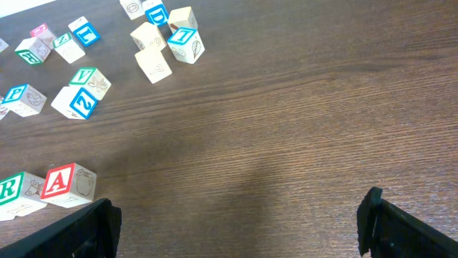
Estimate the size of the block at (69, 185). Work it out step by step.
Actual span ≈ 4.3 cm
Edge pixels: (64, 207), (76, 163)
Span in pixels = √((76 - 64)² + (207 - 163)²) = 46 px
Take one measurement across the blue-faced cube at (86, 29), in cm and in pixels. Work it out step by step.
Actual span ≈ 3.0 cm
Edge pixels: (77, 37), (91, 25)
Span in pixels = √((91 - 77)² + (37 - 25)²) = 18 px
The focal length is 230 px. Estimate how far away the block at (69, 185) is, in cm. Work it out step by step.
Depth = focal length · actual span / span in pixels = 230 · 4.3 / 46 = 21.5 cm
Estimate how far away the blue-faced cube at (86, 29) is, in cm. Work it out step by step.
Depth = focal length · actual span / span in pixels = 230 · 3.0 / 18 = 38.3 cm
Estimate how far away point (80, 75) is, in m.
0.298
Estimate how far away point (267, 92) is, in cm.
24.8
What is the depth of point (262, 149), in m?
0.214
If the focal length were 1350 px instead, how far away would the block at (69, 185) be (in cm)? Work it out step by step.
Depth = focal length · actual span / span in pixels = 1350 · 4.3 / 46 = 126.2 cm
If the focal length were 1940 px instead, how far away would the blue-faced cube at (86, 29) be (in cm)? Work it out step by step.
Depth = focal length · actual span / span in pixels = 1940 · 3.0 / 18 = 323.3 cm
